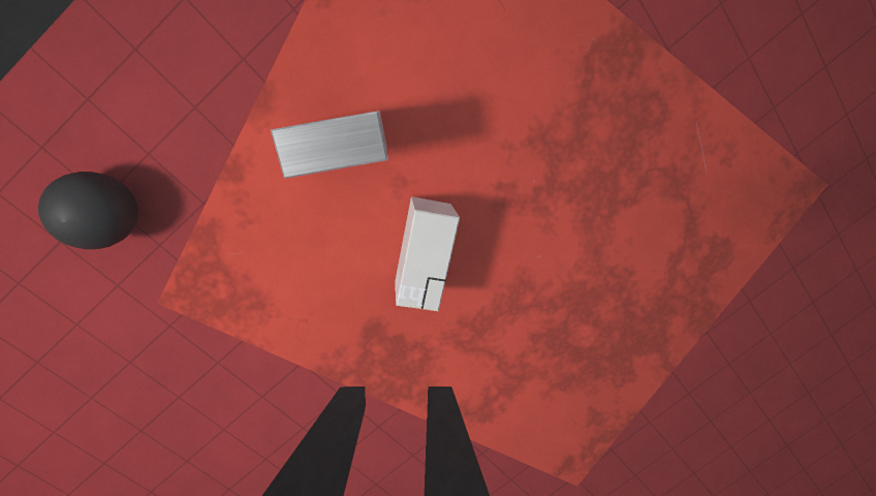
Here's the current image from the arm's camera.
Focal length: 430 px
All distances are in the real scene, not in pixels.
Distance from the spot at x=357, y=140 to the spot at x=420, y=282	93 millimetres
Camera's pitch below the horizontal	71°
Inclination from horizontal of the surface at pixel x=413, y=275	0°
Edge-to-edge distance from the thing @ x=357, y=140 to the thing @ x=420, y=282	33 millimetres
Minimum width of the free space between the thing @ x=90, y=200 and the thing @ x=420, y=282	153 millimetres
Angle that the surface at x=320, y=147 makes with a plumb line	90°
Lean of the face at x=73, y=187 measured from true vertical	41°
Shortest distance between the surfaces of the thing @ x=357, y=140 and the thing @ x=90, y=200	96 millimetres
